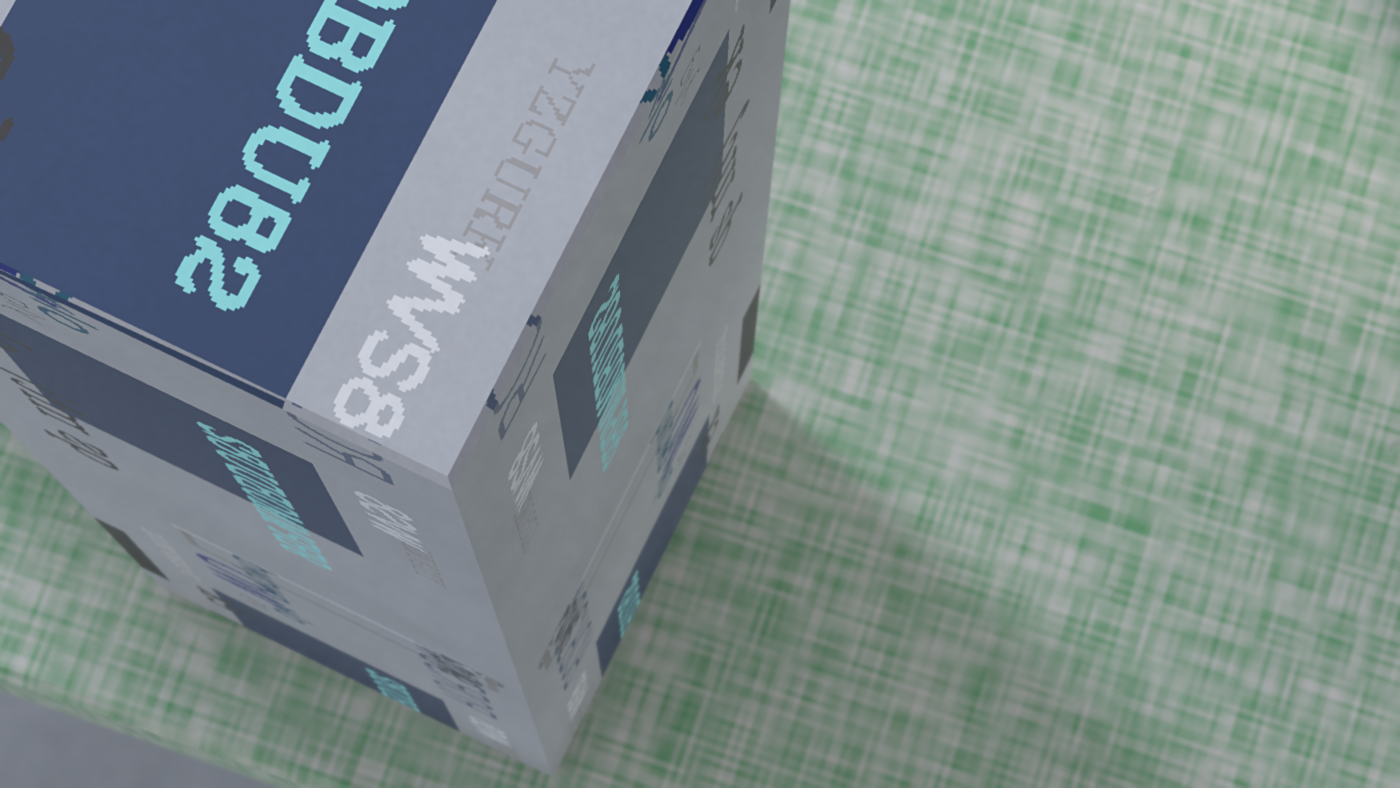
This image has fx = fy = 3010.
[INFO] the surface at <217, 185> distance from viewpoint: 26.0 cm
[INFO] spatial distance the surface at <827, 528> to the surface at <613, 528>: 9.5 cm
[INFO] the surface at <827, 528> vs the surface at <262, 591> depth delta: 7.1 cm
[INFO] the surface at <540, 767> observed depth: 46.3 cm
